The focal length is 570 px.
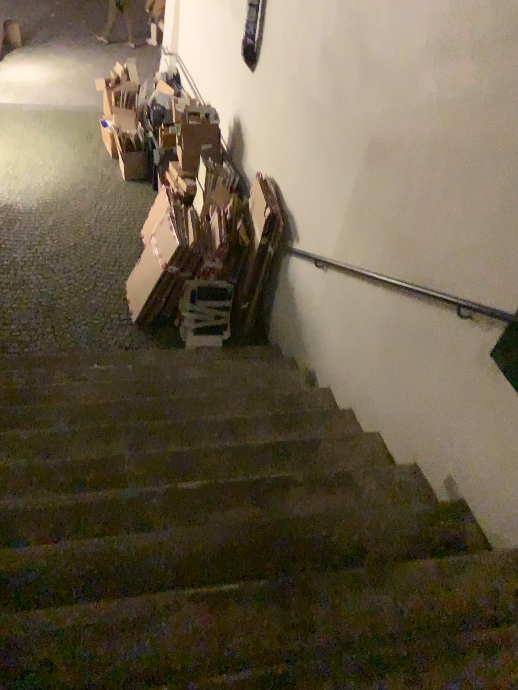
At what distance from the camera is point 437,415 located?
8.35 feet

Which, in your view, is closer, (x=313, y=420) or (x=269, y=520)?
(x=269, y=520)

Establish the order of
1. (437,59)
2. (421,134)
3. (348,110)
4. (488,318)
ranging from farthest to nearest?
(348,110)
(421,134)
(437,59)
(488,318)

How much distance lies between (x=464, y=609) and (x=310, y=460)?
1.13 m

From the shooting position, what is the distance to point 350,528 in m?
2.27

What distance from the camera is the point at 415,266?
2.67 metres

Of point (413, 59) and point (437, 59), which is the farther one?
point (413, 59)

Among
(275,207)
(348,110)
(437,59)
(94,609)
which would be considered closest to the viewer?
(94,609)

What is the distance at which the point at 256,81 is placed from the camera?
15.4ft

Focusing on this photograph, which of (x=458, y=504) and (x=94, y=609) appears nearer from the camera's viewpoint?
(x=94, y=609)

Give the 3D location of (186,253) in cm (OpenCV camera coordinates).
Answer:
(-59, -69, 469)

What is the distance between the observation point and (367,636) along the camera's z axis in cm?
176

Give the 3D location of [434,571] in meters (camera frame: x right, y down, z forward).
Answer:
(0.63, 0.83, 2.04)

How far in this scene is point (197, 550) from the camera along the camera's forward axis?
212cm

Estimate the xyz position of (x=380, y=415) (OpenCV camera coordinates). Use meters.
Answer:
(0.65, 0.41, 3.06)

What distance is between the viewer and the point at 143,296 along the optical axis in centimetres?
475

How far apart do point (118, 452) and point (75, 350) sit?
1769 mm

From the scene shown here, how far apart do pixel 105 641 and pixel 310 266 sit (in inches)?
108

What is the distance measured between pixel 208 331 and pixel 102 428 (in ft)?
5.66

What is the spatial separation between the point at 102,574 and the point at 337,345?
6.71 feet

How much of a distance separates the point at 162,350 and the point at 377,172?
235cm

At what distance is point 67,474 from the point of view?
8.67ft

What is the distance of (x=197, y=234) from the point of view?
473cm
